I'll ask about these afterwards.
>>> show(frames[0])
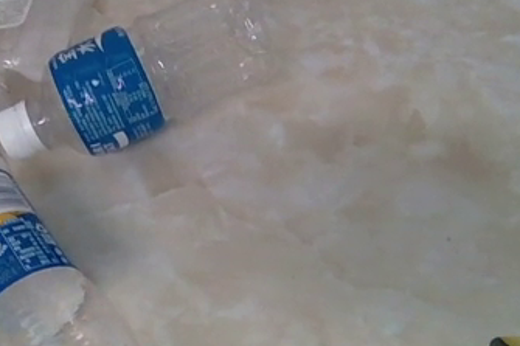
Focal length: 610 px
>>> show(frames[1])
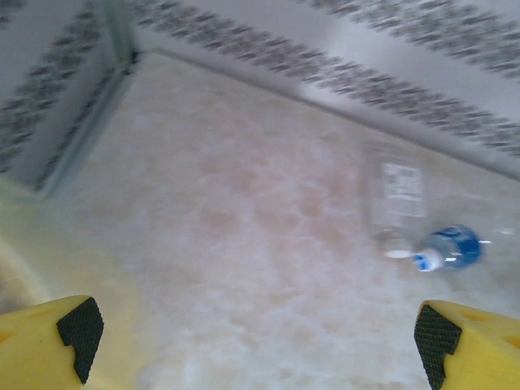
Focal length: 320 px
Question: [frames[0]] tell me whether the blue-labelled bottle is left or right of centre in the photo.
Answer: left

